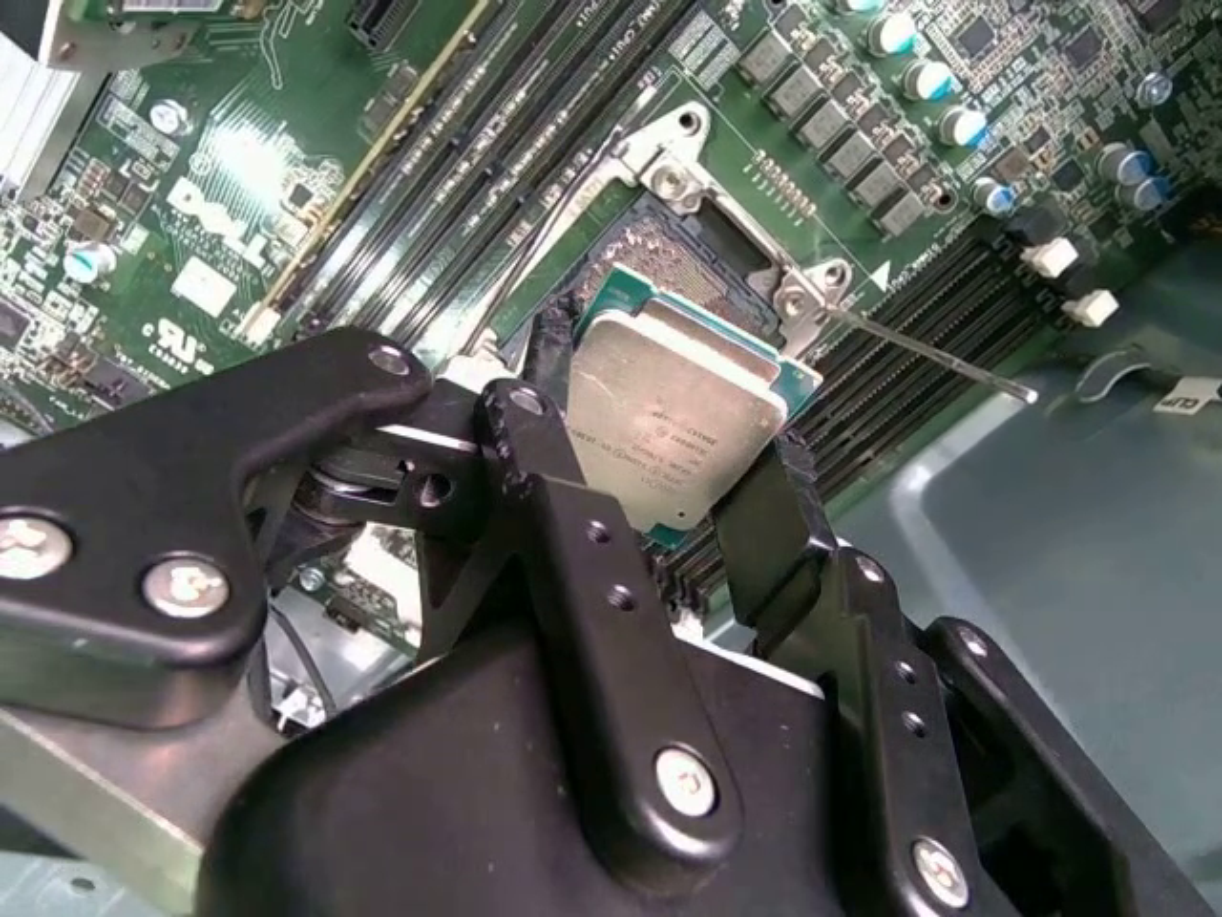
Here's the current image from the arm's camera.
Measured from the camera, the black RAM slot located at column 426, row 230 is 19.0 centimetres away.
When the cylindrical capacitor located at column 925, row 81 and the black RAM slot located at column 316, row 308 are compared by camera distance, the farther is the black RAM slot.
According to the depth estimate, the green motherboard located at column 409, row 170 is 18.3 centimetres from the camera.
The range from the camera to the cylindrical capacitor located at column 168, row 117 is 17.6 centimetres.
